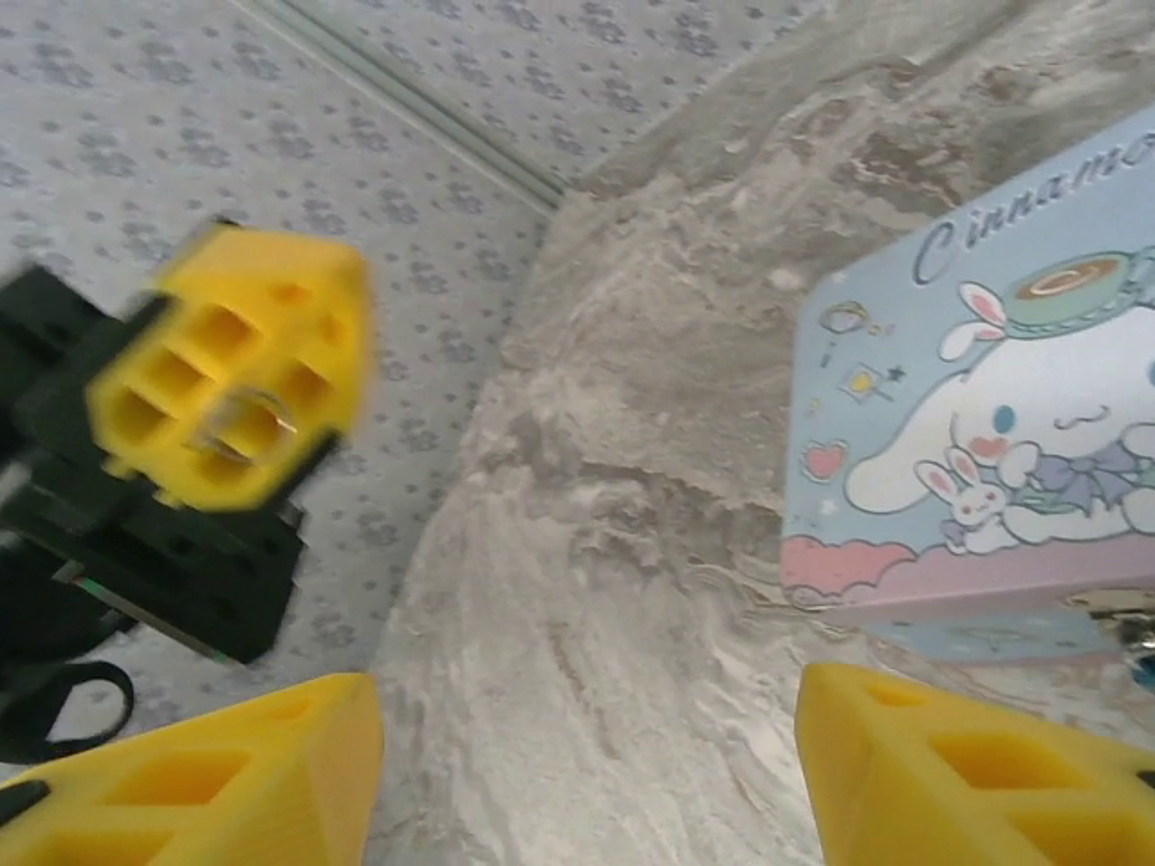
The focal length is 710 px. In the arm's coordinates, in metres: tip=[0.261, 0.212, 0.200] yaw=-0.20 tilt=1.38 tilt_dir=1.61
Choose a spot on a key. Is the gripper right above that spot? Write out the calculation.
Key: pixel (257, 419)
Going straight down, the gripper lands: below the picture
Gap right in the picture ~ -0.026 m
Gap up in the picture ~ 0.045 m
Picture right, in the arm's axes = (cos(yaw), sin(yaw)) = (cos(-0.20), sin(-0.20)) = (0.980, -0.199)
Picture up, in the arm's axes = (-sin(yaw), cos(yaw)) = (0.199, 0.980)
Move = gap right * picture right + gap up * picture up = -0.026 * (0.980, -0.199) + 0.045 * (0.199, 0.980) = (-0.017, 0.049) m
Target = tip + move = (0.261, 0.212) + (-0.017, 0.049) = (0.244, 0.261) m
Distance to move = sqrt((-0.017)**2 + 0.049**2) = 0.052 m
Lined up (within 0.02 m)? 0.052 >= 0.02, so no
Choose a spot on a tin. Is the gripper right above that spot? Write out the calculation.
Tin: pixel (1011, 415)
Going straight down, the gripper lands: below the picture
Gap right in the picture ~ 0.044 m
Gap up in the picture ~ 0.090 m
Picture right, in the arm's axes = (cos(yaw), sin(yaw)) = (cos(-0.20), sin(-0.20)) = (0.980, -0.199)
Picture up, in the arm's axes = (-sin(yaw), cos(yaw)) = (0.199, 0.980)
Move = gap right * picture right + gap up * picture up = 0.044 * (0.980, -0.199) + 0.090 * (0.199, 0.980) = (0.061, 0.079) m
Target = tip + move = (0.261, 0.212) + (0.061, 0.079) = (0.322, 0.291) m
Distance to move = sqrt(0.061**2 + 0.079**2) = 0.100 m
Lined up (within 0.02 m)? 0.100 >= 0.02, so no
